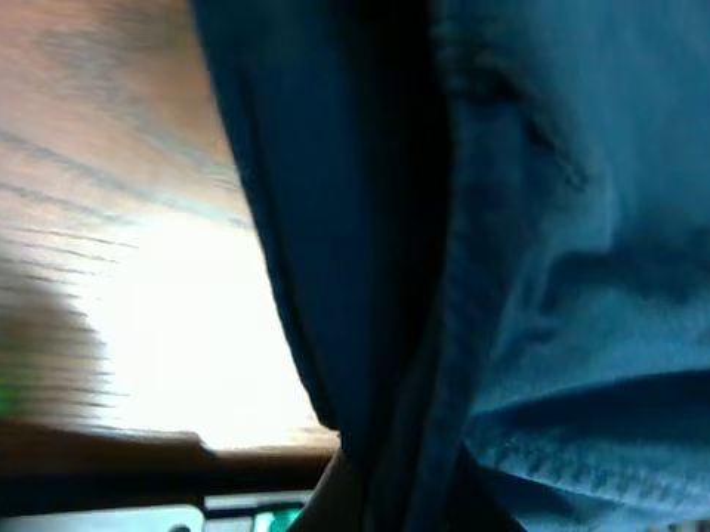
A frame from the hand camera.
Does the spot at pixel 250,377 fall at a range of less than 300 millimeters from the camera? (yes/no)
Yes.

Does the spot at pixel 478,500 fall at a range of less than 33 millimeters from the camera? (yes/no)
No.

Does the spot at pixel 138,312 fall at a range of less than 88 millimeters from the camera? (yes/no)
No.

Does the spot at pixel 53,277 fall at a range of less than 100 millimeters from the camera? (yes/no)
No.

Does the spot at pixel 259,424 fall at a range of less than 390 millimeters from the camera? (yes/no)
Yes.

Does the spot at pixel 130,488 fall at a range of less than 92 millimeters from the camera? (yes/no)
No.

